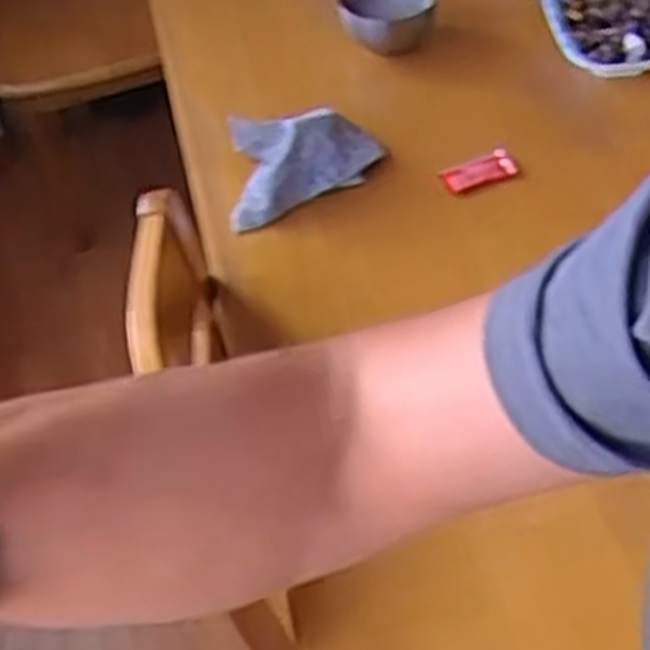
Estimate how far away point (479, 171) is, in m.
1.133
